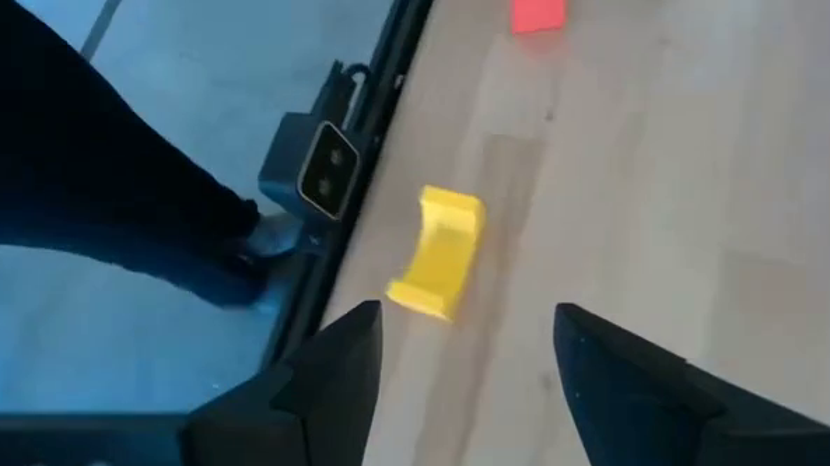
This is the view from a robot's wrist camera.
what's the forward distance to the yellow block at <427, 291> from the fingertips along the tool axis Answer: 10.1 cm
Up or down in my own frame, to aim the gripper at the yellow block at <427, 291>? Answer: down
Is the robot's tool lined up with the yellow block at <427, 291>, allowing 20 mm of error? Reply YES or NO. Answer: NO
